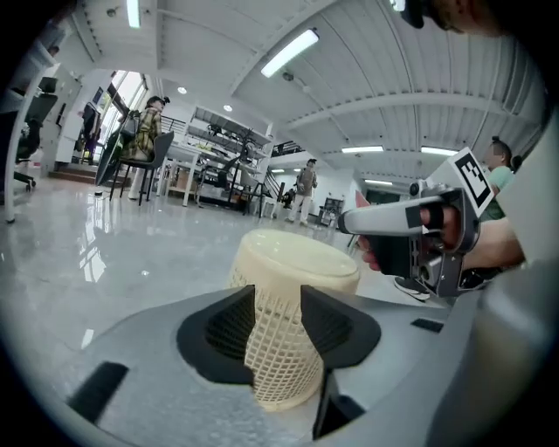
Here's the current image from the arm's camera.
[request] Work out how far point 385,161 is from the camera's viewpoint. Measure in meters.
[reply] 3.67 meters
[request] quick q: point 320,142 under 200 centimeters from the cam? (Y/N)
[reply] N
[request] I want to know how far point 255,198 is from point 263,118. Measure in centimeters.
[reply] 241 centimeters
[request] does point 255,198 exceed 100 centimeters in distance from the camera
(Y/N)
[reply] Y
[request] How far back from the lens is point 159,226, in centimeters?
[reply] 70 centimeters
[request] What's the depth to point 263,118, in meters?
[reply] 3.13 meters
